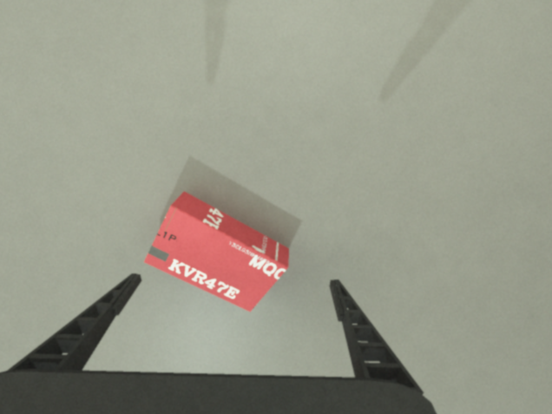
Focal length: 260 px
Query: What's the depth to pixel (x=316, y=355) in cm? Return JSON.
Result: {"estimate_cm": 30.8}
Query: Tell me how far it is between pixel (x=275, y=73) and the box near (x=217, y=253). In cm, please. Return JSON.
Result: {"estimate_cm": 14.1}
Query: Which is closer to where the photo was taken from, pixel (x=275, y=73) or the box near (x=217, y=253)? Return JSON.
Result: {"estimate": "pixel (x=275, y=73)"}
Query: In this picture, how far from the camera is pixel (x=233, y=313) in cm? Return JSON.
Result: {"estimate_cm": 28.2}
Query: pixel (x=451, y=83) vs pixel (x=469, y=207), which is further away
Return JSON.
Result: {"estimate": "pixel (x=469, y=207)"}
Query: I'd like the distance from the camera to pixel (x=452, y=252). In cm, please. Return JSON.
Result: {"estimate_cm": 22.9}
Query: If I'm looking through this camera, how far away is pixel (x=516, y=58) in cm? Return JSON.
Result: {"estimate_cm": 16.0}
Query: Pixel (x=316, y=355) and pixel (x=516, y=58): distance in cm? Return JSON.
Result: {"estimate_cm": 32.6}
